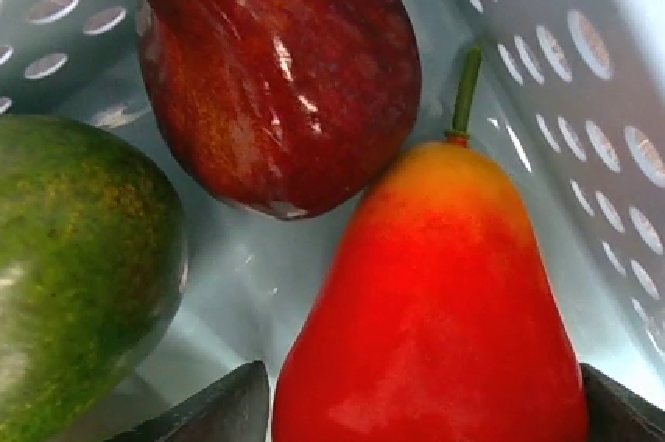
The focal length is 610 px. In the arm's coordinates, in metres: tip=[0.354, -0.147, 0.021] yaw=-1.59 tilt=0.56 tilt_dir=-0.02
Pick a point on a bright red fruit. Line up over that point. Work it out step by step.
Bright red fruit: at (430, 332)
Going straight down, the gripper lands at: (414, 371)
Gap right in the picture ≈ 0.003 m
Gap up in the picture ≈ 0.026 m
Picture right, in the arm's axes = (cos(yaw), sin(yaw)) = (cos(-1.59), sin(-1.59)) = (-0.019, -1.000)
Picture up, in the arm's axes = (-sin(yaw), cos(yaw)) = (1.000, -0.019)
Move = gap right * picture right + gap up * picture up = 0.003 * (-0.019, -1.000) + 0.026 * (1.000, -0.019) = (0.026, -0.003) m
New position = tip + move = (0.354, -0.147) + (0.026, -0.003) = (0.380, -0.150) m
Distance to move = sqrt(0.026^2 + (-0.003)^2) = 0.026 m
Lined up to begin with (within 0.02 m)? 0.026 >= 0.02, so no
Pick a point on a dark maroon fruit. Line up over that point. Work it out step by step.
Dark maroon fruit: at (274, 67)
Going straight down, the gripper lands at: (414, 371)
Gap right in the picture ≈ -0.020 m
Gap up in the picture ≈ 0.069 m
Picture right, in the arm's axes = (cos(yaw), sin(yaw)) = (cos(-1.59), sin(-1.59)) = (-0.019, -1.000)
Picture up, in the arm's axes = (-sin(yaw), cos(yaw)) = (1.000, -0.019)
Move = gap right * picture right + gap up * picture up = -0.020 * (-0.019, -1.000) + 0.069 * (1.000, -0.019) = (0.069, 0.019) m
New position = tip + move = (0.354, -0.147) + (0.069, 0.019) = (0.423, -0.128) m
Distance to move = sqrt(0.069^2 + 0.019^2) = 0.072 m
Lined up to begin with (within 0.02 m)? 0.072 >= 0.02, so no
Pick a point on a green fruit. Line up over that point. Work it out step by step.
Green fruit: at (33, 301)
Going straight down, the gripper lands at: (414, 371)
Gap right in the picture ≈ -0.060 m
Gap up in the picture ≈ 0.034 m
Picture right, in the arm's axes = (cos(yaw), sin(yaw)) = (cos(-1.59), sin(-1.59)) = (-0.019, -1.000)
Picture up, in the arm's axes = (-sin(yaw), cos(yaw)) = (1.000, -0.019)
Move = gap right * picture right + gap up * picture up = -0.060 * (-0.019, -1.000) + 0.034 * (1.000, -0.019) = (0.035, 0.059) m
New position = tip + move = (0.354, -0.147) + (0.035, 0.059) = (0.389, -0.088) m
Distance to move = sqrt(0.035^2 + 0.059^2) = 0.069 m
Lined up to begin with (within 0.02 m)? 0.069 >= 0.02, so no
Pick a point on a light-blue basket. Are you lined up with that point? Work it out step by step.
Light-blue basket: at (625, 114)
Going straight down, the gripper lands at: (414, 371)
Gap right in the picture ≈ 0.027 m
Gap up in the picture ≈ 0.063 m
Picture right, in the arm's axes = (cos(yaw), sin(yaw)) = (cos(-1.59), sin(-1.59)) = (-0.019, -1.000)
Picture up, in the arm's axes = (-sin(yaw), cos(yaw)) = (1.000, -0.019)
Move = gap right * picture right + gap up * picture up = 0.027 * (-0.019, -1.000) + 0.063 * (1.000, -0.019) = (0.062, -0.028) m
New position = tip + move = (0.354, -0.147) + (0.062, -0.028) = (0.416, -0.175) m
Distance to move = sqrt(0.062^2 + (-0.028)^2) = 0.068 m
Lined up (within 0.02 m)? 0.068 >= 0.02, so no
